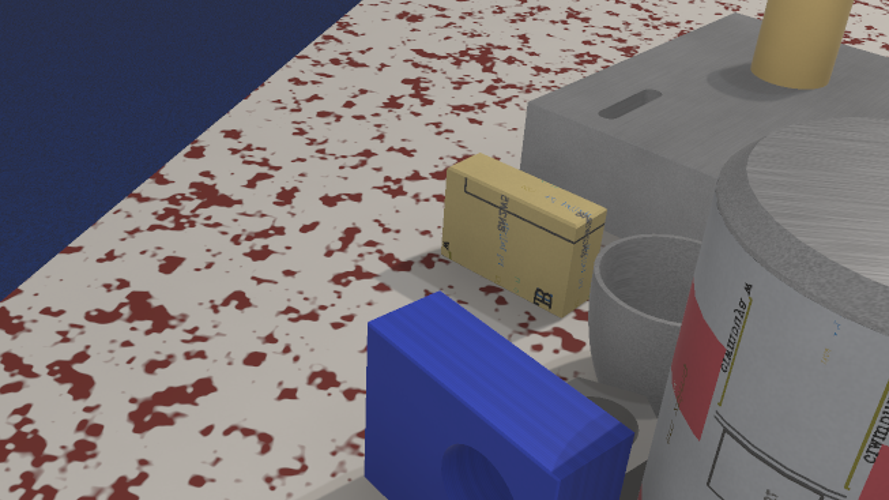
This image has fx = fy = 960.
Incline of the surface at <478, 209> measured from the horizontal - 90°
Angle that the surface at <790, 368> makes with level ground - 90°
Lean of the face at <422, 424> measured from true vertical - 0°
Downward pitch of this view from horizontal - 32°
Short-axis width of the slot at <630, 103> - 0.8 centimeters
